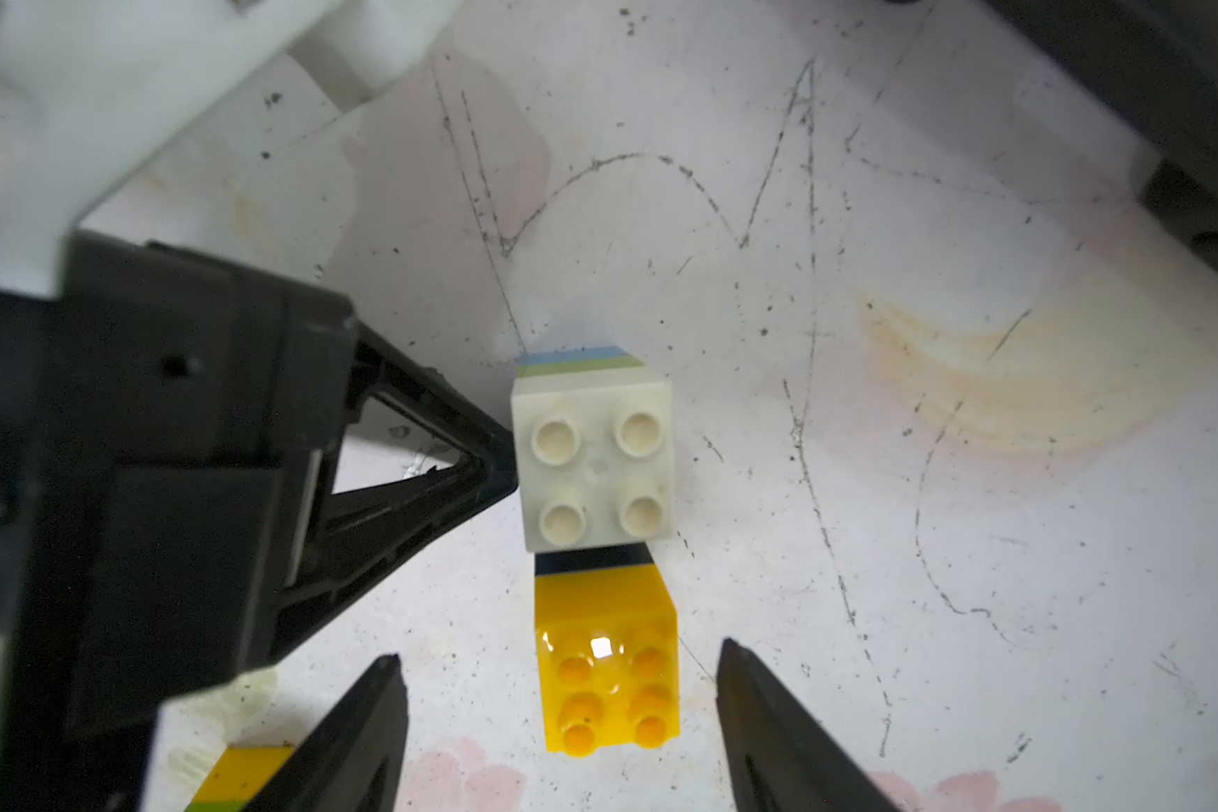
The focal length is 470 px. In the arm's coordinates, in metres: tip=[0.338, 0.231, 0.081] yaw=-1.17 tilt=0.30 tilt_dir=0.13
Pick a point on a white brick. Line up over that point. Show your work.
White brick: pixel (595, 465)
Going straight down, the gripper lands at: (558, 658)
Error right in the picture ~ 0.007 m
Error up in the picture ~ 0.040 m
Picture right, in the arm's axes = (cos(yaw), sin(yaw)) = (cos(-1.17), sin(-1.17)) = (0.390, -0.921)
Picture up, in the arm's axes = (-sin(yaw), cos(yaw)) = (0.921, 0.390)
Move = error right * picture right + error up * picture up = 0.007 * (0.390, -0.921) + 0.040 * (0.921, 0.390) = (0.040, 0.009) m
New position = tip + move = (0.338, 0.231) + (0.040, 0.009) = (0.378, 0.240) m
Length of the move = sqrt(0.040**2 + 0.009**2) = 0.041 m
Already lined up (within 0.02 m)? 0.041 >= 0.02, so no
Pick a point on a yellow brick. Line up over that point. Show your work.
Yellow brick: pixel (609, 699)
Going straight down, the gripper lands at: (558, 658)
Error right in the picture ~ 0.012 m
Error up in the picture ~ -0.010 m
Picture right, in the arm's axes = (cos(yaw), sin(yaw)) = (cos(-1.17), sin(-1.17)) = (0.390, -0.921)
Picture up, in the arm's axes = (-sin(yaw), cos(yaw)) = (0.921, 0.390)
Move = error right * picture right + error up * picture up = 0.012 * (0.390, -0.921) + (-0.010) * (0.921, 0.390) = (-0.005, -0.015) m
New position = tip + move = (0.338, 0.231) + (-0.005, -0.015) = (0.333, 0.216) m
Length of the move = sqrt((-0.005)**2 + (-0.015)**2) = 0.016 m
Already lined up (within 0.02 m)? 0.016 < 0.02, so yes
